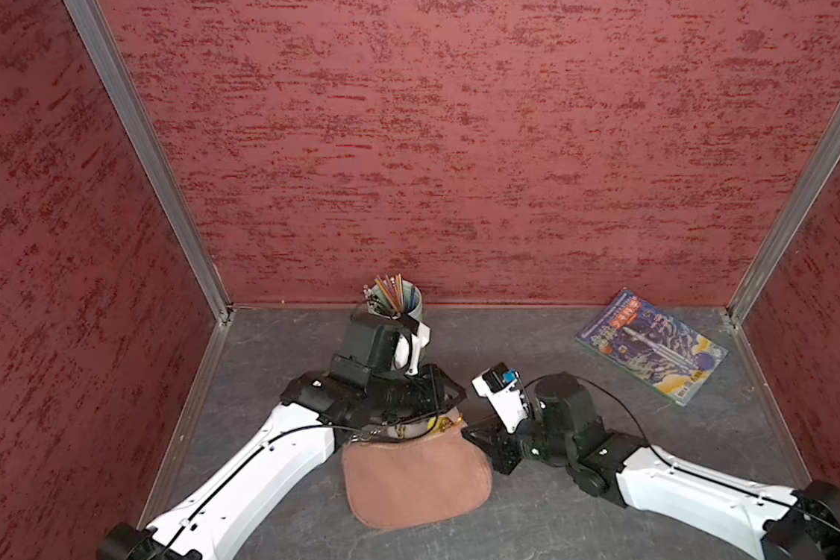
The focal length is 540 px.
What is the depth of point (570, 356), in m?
1.153
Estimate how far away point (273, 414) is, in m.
0.548
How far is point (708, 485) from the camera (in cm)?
54.4
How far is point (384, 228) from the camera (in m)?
1.101
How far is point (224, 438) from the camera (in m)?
1.026
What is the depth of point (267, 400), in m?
1.071
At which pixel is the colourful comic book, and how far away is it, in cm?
(627, 330), 118.6 cm
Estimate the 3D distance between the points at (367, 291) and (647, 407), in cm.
59.4
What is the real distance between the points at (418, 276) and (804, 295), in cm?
77.7
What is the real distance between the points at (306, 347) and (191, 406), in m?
0.261
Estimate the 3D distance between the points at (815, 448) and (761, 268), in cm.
38.8
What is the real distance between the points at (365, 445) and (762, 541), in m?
0.620
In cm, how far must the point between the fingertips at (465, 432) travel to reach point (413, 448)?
9.3
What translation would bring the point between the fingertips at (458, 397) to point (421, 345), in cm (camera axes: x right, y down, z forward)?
-5.2, -7.5, -4.6
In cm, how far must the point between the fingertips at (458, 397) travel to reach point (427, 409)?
10.6
